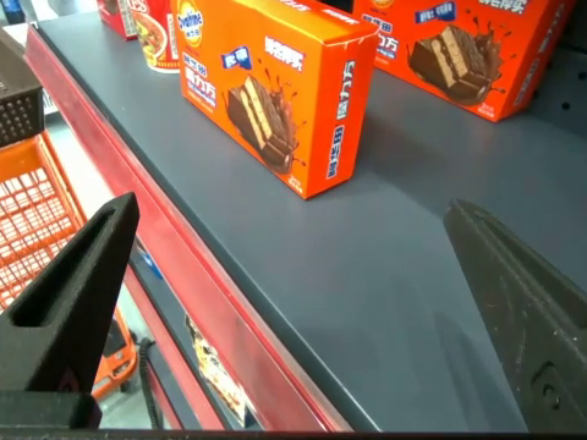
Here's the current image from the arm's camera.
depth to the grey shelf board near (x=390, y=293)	8.8 in
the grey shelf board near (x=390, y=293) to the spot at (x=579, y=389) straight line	5.8 in
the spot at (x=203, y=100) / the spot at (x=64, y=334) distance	11.2 in
